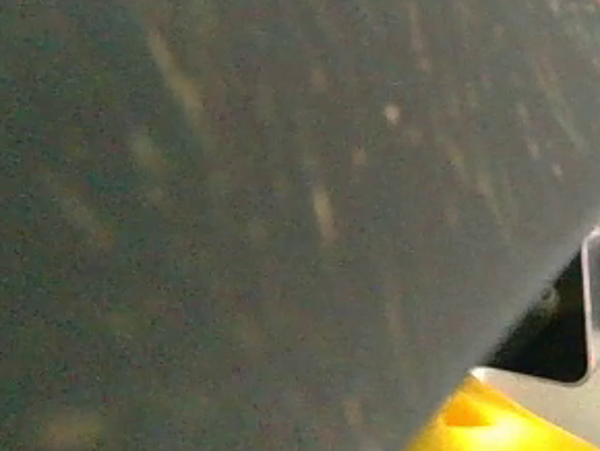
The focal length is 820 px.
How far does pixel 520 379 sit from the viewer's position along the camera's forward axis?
20.7cm

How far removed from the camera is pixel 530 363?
0.651 ft

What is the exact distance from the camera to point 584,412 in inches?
7.89

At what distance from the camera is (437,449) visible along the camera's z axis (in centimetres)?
7.5

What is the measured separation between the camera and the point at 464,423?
8.3cm
